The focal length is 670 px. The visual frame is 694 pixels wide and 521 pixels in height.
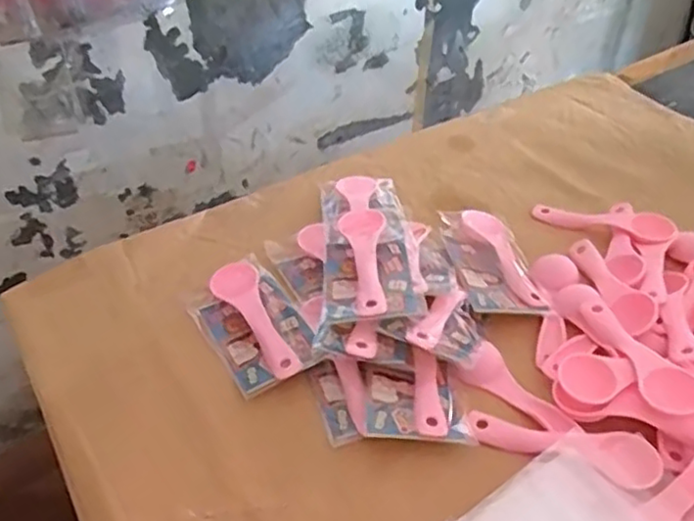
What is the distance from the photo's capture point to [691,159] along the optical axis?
0.658 m

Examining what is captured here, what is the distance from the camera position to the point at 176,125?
110.6cm

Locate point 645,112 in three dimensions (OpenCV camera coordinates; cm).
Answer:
(32.3, -16.1, 72.1)

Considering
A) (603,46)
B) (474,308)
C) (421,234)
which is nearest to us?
(474,308)

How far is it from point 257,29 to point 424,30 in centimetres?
34.6

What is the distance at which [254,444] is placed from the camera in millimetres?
412

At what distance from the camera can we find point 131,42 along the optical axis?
96.2cm

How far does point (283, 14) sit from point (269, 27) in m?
0.031

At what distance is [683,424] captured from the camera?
1.283ft

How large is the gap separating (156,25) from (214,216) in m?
0.519

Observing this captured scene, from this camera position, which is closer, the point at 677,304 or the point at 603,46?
the point at 677,304

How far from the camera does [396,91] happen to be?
4.300 ft

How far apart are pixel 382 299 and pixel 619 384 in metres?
0.157

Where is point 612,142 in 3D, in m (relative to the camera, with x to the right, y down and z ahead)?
(0.270, -0.120, 0.679)

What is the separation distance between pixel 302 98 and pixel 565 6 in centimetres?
63.6

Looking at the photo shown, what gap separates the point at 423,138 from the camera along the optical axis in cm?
67.1

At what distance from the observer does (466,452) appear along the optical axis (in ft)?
1.299

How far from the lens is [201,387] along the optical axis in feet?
1.440

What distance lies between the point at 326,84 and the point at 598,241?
0.757 meters

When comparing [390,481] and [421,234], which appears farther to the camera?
[421,234]

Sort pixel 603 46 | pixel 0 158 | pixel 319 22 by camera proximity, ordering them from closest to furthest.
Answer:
pixel 0 158 < pixel 319 22 < pixel 603 46

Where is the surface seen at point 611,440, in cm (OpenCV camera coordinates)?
(15.8, 10.7, 39.8)
